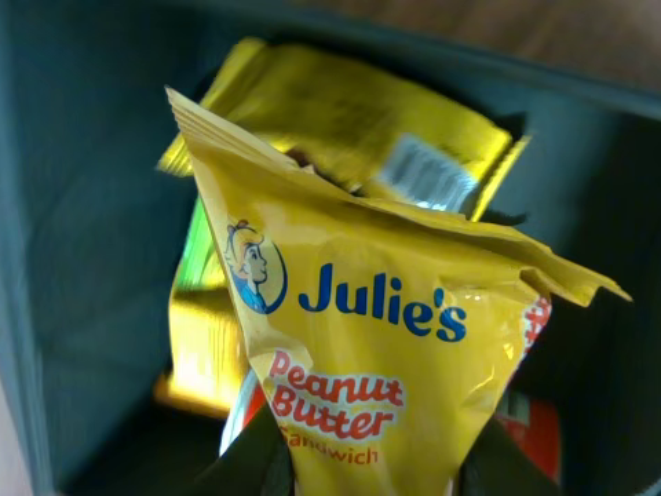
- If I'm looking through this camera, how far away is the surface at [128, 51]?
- It's about 140 millimetres away.
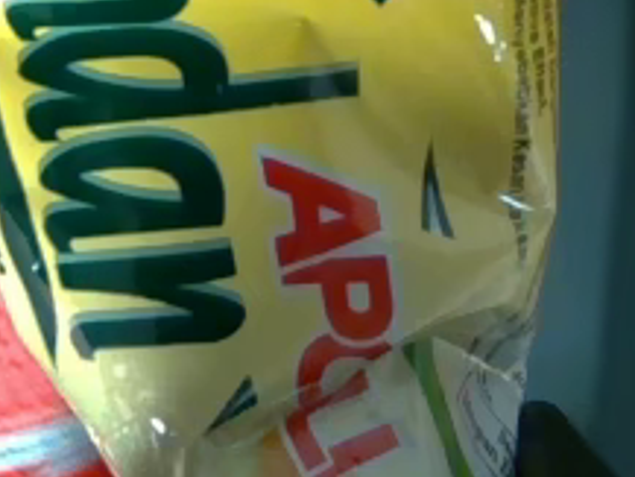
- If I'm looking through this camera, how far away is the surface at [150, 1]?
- It's about 68 millimetres away.
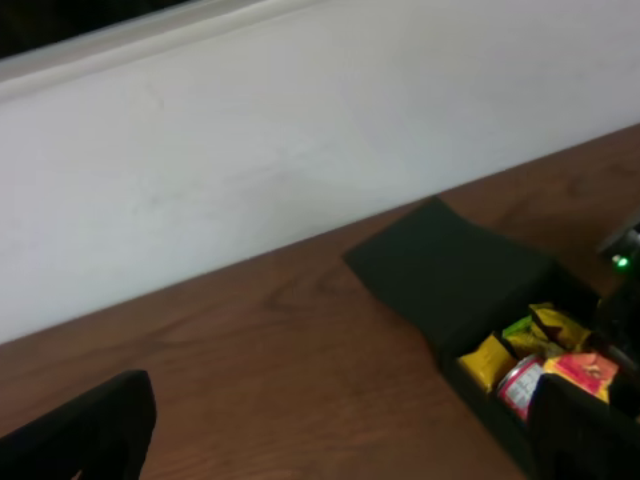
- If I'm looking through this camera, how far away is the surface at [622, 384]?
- It's about 441 millimetres away.
